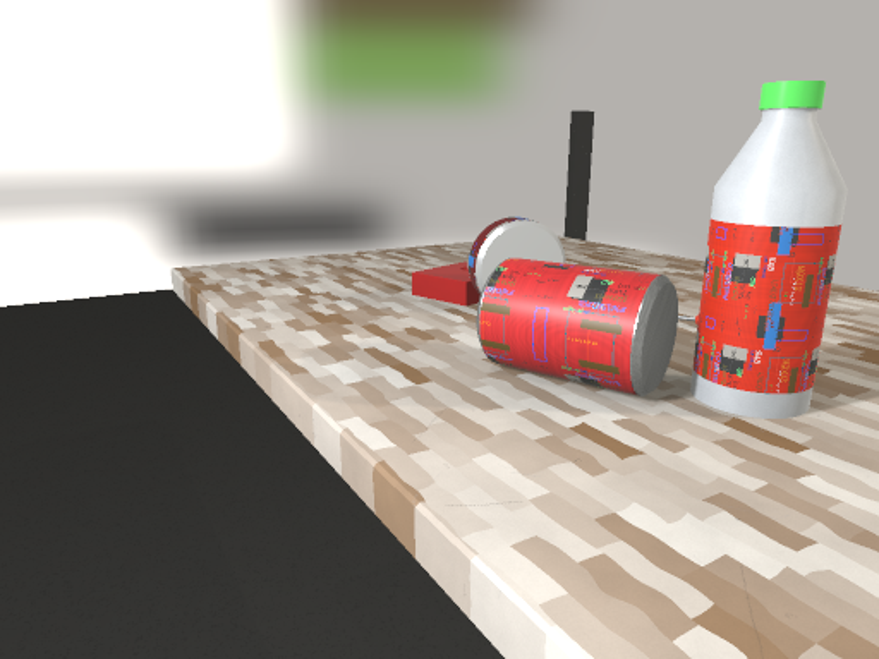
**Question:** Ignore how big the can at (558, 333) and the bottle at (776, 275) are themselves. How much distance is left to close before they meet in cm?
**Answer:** 1.4 cm

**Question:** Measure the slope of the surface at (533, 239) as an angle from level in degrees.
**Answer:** 90°

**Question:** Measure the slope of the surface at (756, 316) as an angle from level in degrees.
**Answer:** 90°

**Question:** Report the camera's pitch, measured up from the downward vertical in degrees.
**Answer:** 74°

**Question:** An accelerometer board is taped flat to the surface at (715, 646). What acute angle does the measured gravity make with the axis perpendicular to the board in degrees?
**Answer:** 0°

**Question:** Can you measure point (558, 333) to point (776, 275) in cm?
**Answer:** 11.9 cm

